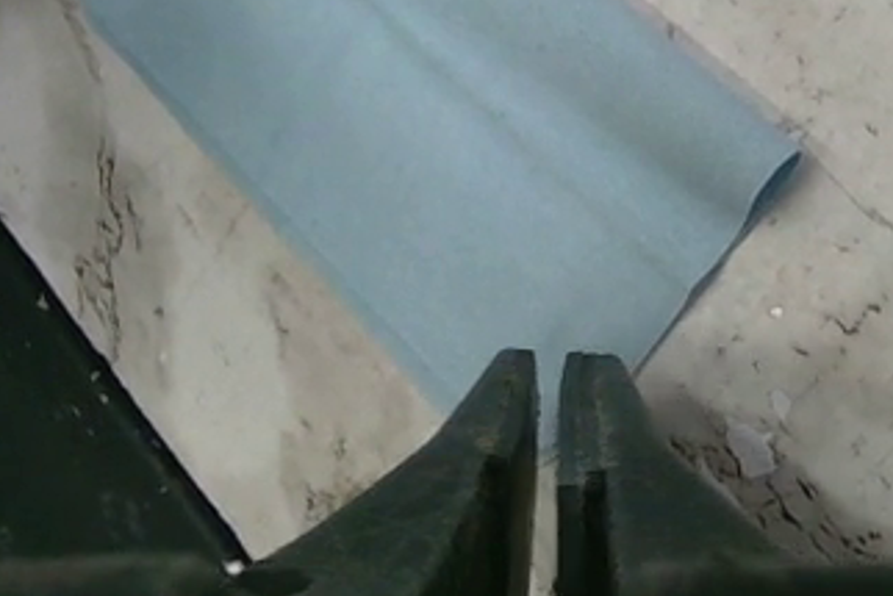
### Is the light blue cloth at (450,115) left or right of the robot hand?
left

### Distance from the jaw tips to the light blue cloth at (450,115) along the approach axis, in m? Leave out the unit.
0.043

